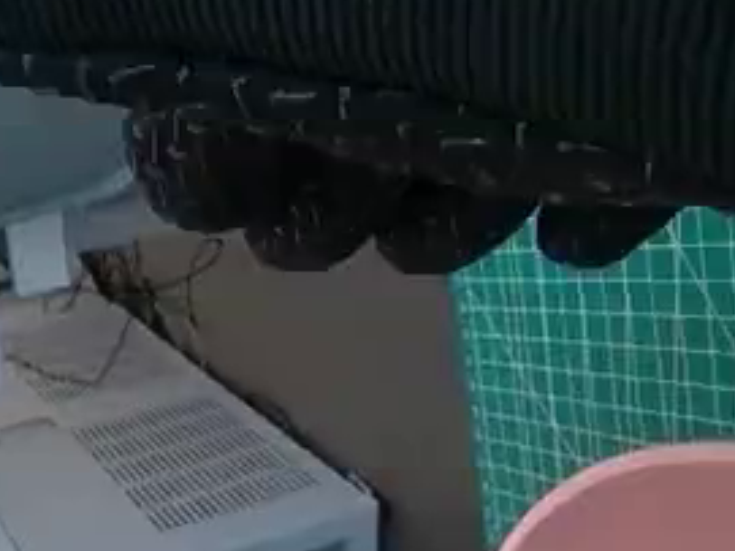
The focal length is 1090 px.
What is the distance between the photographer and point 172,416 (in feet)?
7.47

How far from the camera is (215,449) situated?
2.14 meters

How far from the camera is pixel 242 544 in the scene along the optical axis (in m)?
1.83

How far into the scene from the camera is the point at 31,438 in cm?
217.2

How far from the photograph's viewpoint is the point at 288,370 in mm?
2187

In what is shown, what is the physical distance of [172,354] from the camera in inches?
101.46

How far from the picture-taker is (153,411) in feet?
7.51

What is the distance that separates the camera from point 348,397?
6.611ft

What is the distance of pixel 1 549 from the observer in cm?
178.2
